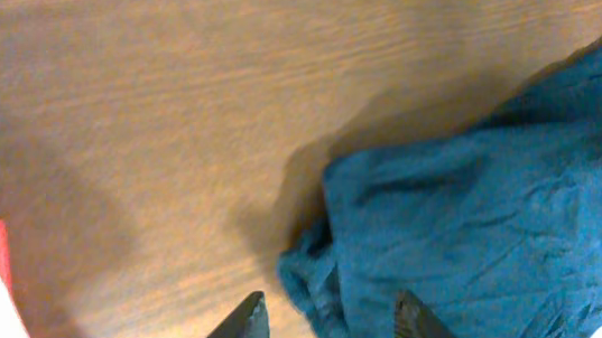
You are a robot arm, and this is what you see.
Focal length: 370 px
Along the gripper's pointing direction, how far is the fingertip plane from the blue fabric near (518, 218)? Use cm.

About 21.2 cm, forward only.

Looking down from my wrist, is the blue fabric off to my left?

no

